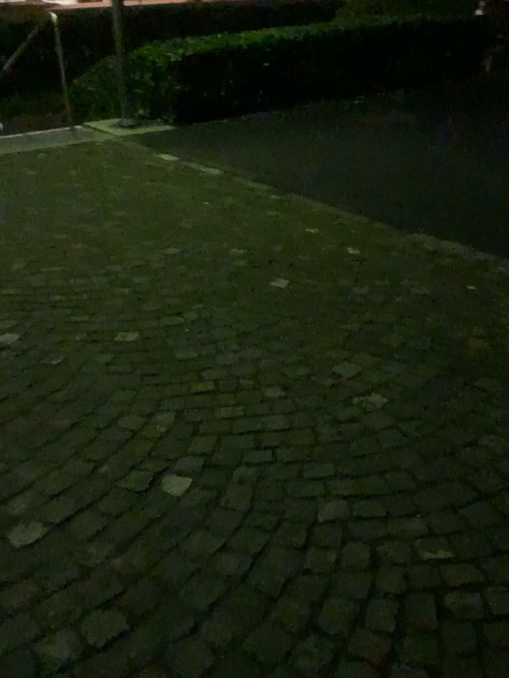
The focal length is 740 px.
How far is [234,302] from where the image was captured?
3250 millimetres

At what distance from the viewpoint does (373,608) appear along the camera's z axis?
65.5 inches

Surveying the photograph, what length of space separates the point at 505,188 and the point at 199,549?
12.1ft

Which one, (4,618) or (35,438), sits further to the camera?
(35,438)

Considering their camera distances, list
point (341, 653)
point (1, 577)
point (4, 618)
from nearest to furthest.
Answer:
point (341, 653)
point (4, 618)
point (1, 577)

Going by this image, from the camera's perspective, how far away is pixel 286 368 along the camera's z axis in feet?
8.83

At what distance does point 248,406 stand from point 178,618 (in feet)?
3.00

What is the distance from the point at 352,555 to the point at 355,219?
2.75 meters

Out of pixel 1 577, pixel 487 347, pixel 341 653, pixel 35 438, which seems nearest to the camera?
pixel 341 653

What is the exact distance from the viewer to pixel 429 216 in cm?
428

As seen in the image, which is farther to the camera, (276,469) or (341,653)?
(276,469)

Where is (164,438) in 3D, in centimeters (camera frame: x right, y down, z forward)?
(-28, 31, 232)

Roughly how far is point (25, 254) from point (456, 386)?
2.40 metres

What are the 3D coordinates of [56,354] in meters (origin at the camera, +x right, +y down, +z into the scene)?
(-0.76, 0.06, 2.85)

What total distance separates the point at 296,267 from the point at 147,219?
1.20 m

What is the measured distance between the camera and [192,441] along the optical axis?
2293 millimetres

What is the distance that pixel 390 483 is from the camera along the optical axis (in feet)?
6.79

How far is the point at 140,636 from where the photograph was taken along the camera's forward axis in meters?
1.62

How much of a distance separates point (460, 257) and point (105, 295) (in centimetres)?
174

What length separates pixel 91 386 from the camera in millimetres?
2628

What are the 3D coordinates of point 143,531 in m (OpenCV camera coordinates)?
(-0.29, 0.50, 1.93)

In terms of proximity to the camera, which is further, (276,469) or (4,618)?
(276,469)

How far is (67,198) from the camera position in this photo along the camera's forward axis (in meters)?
4.87
